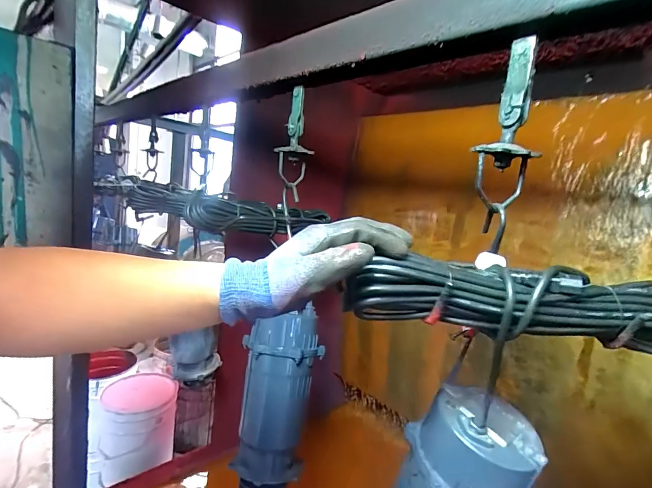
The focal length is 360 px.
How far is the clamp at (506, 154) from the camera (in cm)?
42.2
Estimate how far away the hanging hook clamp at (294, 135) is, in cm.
70.2
